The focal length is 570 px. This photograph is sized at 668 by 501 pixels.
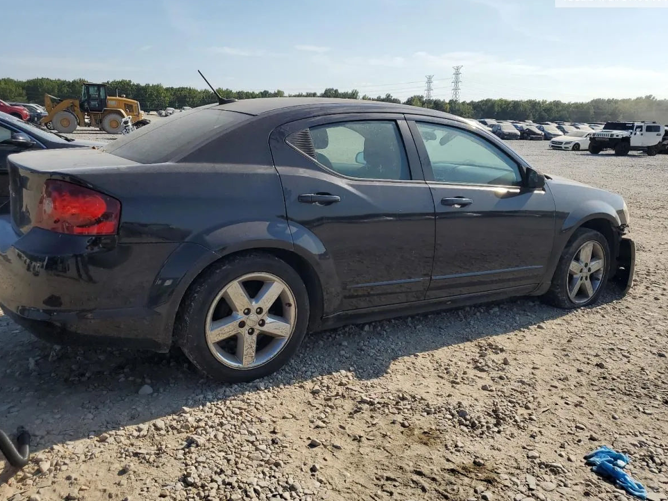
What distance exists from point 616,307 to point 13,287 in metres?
4.66

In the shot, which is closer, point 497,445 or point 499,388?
point 497,445

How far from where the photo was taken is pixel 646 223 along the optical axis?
9.26 m

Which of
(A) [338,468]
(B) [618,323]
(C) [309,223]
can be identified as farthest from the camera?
(B) [618,323]

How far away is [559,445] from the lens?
2.88 metres

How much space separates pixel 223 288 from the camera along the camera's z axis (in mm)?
3047

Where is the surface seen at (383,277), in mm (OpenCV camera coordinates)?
(323, 174, 3695)

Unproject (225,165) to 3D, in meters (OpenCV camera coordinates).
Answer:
(-0.61, -0.48, 3.15)

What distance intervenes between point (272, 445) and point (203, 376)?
797 millimetres

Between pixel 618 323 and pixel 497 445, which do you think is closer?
pixel 497 445

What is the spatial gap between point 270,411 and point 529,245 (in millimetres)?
2460

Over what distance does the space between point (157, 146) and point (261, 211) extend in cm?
77

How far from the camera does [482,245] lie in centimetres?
410

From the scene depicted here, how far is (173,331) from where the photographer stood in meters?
3.07

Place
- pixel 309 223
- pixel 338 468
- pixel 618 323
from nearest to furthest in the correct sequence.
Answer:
pixel 338 468, pixel 309 223, pixel 618 323

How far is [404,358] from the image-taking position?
3791 mm

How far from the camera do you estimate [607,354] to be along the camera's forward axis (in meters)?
4.02

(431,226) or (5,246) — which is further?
(431,226)

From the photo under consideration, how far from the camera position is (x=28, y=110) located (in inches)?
1526

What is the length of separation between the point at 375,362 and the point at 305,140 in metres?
1.50

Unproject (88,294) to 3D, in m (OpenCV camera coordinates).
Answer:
(-1.21, 0.22, 2.78)

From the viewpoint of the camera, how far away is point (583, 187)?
4887mm

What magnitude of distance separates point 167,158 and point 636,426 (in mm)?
2950
